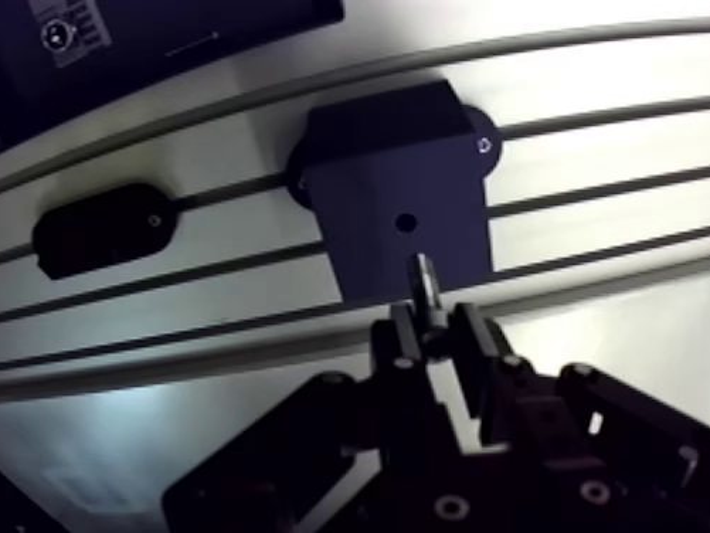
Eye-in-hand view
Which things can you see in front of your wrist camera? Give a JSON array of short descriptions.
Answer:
["dark gripper fingers", "shiny metallic pin", "dark blue block with a round hole", "small dark rounded piece with a screw", "dark object at the top left", "pale surface with long parallel grooves"]
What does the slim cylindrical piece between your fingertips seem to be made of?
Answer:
It seems to be made of shiny metal.
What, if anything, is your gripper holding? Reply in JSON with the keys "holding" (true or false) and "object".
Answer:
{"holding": true, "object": "small shiny metallic cylindrical pin or peg"}
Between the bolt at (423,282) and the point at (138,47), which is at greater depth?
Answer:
the point at (138,47)
